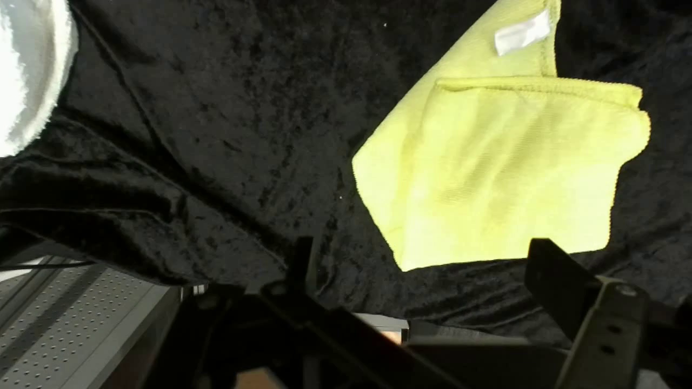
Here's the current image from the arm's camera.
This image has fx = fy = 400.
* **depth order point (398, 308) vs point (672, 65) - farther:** point (398, 308)
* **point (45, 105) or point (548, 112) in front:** point (548, 112)
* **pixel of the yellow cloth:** (503, 167)
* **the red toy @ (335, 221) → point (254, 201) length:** not in the image
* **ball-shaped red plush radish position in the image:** no ball-shaped red plush radish in this image
